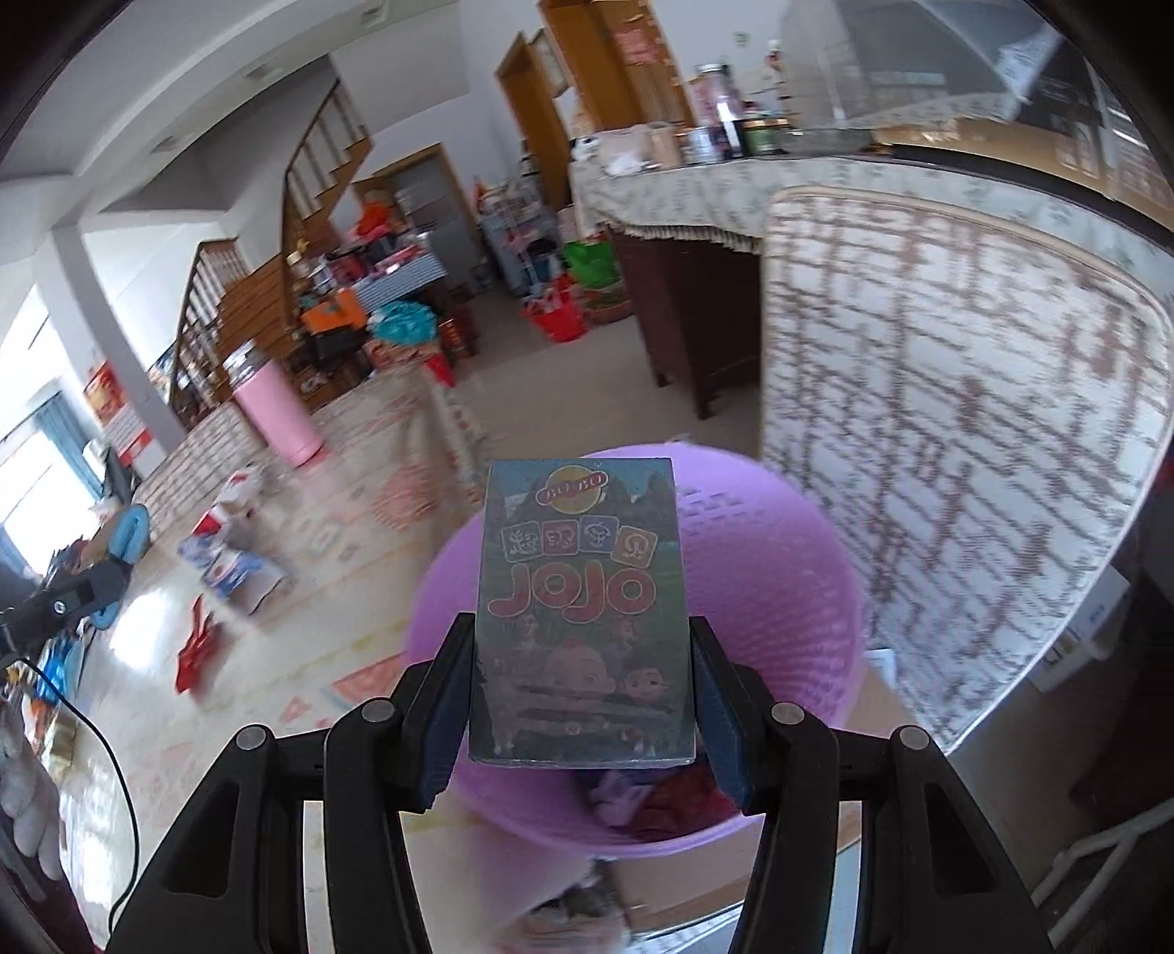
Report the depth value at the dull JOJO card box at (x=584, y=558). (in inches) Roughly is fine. The depth is 5 in.
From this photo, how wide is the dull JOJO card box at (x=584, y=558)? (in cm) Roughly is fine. The dull JOJO card box at (x=584, y=558): about 5 cm.
